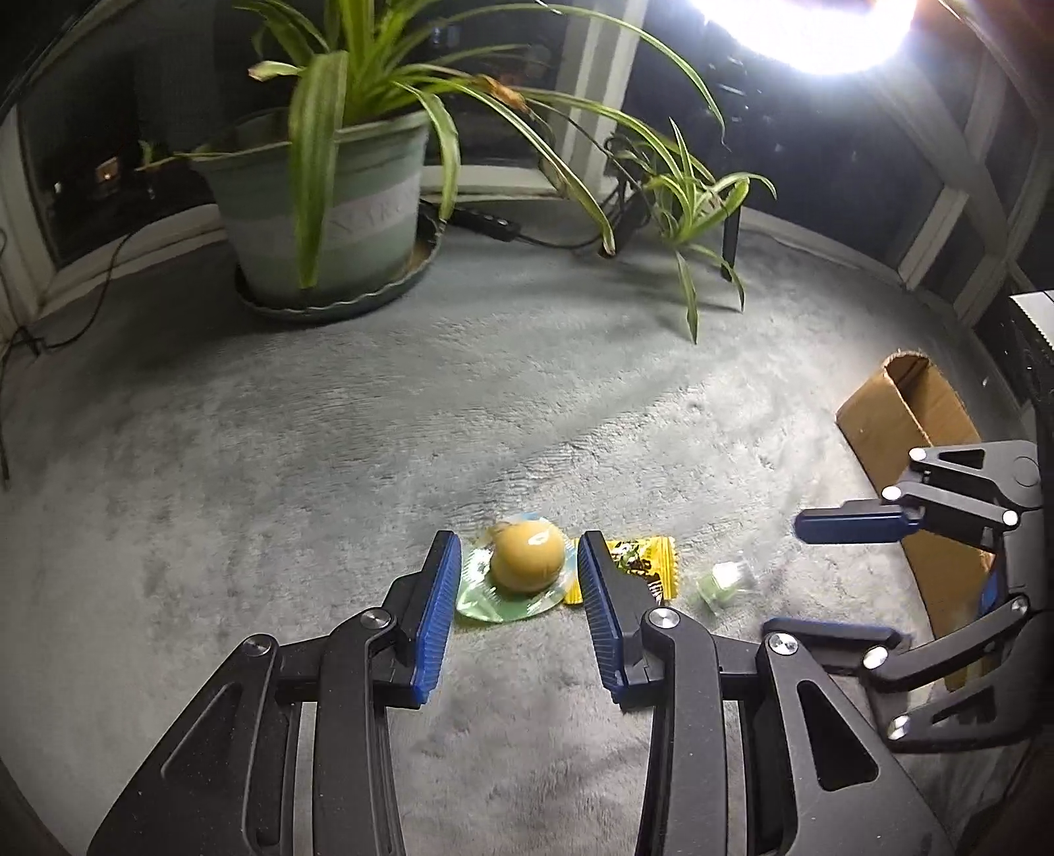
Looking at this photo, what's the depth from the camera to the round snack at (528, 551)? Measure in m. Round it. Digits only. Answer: 0.14
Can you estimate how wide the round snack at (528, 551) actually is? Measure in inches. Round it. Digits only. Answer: 1
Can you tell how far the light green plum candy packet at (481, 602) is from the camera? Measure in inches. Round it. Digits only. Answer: 6
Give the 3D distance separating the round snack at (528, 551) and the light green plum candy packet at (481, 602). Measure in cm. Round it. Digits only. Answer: 3
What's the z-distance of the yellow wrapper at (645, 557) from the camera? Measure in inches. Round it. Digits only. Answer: 6
